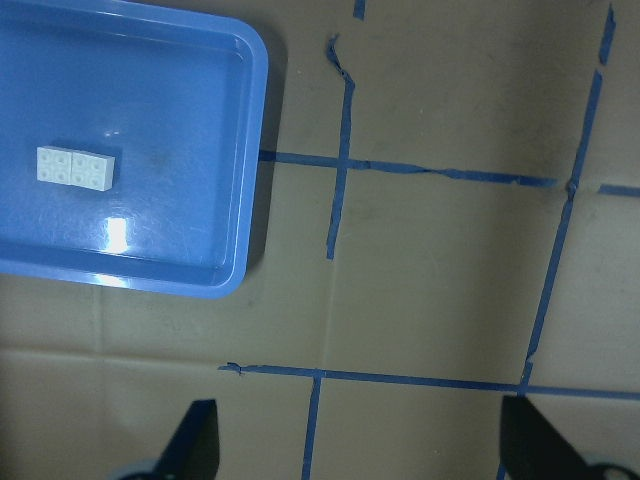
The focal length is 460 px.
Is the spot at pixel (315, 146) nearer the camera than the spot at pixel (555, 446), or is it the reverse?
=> The spot at pixel (555, 446).
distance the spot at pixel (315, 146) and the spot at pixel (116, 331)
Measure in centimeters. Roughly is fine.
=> Roughly 30 cm.
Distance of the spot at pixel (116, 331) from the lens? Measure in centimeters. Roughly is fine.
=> Roughly 51 cm.
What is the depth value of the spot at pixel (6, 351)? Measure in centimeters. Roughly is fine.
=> Roughly 51 cm.
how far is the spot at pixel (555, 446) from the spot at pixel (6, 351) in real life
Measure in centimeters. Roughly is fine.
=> Roughly 58 cm.
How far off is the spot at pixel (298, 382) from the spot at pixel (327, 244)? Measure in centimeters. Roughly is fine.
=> Roughly 17 cm.
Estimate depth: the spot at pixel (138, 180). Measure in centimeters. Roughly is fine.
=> Roughly 47 cm.
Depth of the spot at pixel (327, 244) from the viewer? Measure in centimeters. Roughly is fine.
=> Roughly 49 cm.
